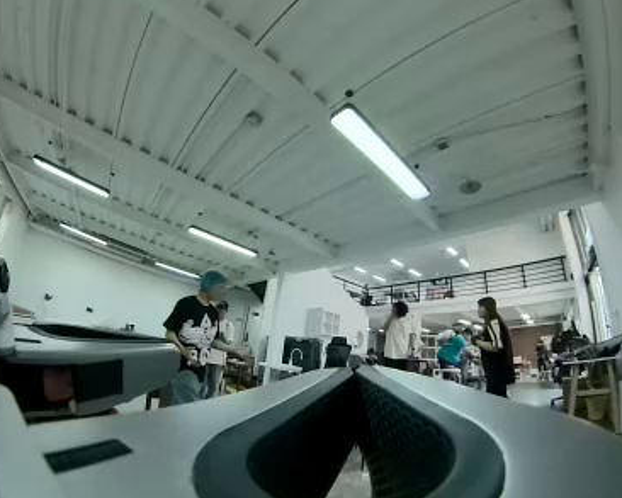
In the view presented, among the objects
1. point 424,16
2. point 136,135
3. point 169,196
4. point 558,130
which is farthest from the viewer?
point 169,196

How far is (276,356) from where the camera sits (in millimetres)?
5011

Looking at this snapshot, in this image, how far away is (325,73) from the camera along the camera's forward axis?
63.01 inches

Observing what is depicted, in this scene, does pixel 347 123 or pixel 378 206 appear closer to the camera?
pixel 347 123

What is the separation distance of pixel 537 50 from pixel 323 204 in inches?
106.57

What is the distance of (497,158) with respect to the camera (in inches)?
77.46

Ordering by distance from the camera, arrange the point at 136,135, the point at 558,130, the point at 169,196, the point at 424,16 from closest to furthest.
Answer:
the point at 424,16, the point at 558,130, the point at 136,135, the point at 169,196

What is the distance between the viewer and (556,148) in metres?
1.62

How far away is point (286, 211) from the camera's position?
357.6 centimetres

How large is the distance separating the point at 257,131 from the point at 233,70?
634 millimetres

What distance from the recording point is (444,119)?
174.0 centimetres

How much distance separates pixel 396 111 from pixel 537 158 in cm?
152.8

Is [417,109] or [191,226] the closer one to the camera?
[417,109]

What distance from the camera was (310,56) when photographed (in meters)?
1.50

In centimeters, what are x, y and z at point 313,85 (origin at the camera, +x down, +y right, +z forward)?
(-120.6, -1.2, 171.1)

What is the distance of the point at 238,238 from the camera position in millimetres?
4746

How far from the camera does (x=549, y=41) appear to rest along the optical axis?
0.90 meters

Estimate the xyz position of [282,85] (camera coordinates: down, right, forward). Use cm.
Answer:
(-114.4, -22.8, 163.6)

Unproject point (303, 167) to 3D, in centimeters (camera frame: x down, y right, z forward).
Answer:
(-85.5, -9.3, 263.4)

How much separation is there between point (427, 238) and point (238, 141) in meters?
2.57

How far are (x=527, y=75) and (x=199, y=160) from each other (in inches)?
124.72

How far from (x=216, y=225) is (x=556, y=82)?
4685 millimetres
